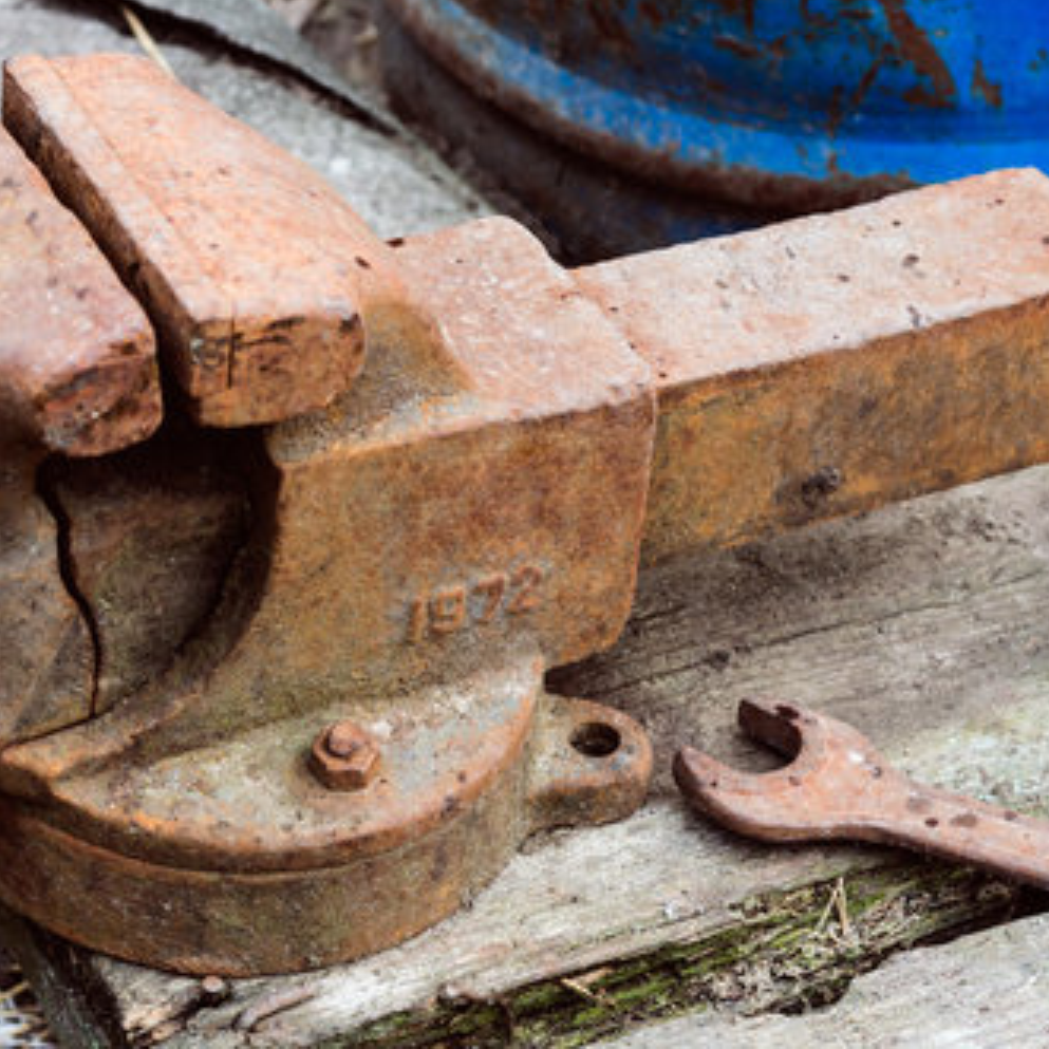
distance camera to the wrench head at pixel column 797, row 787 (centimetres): 80.4
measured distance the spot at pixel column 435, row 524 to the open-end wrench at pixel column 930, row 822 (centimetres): 15.7
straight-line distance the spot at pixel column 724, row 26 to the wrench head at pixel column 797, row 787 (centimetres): 30.4
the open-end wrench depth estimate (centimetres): 79.5
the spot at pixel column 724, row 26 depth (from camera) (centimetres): 100.7
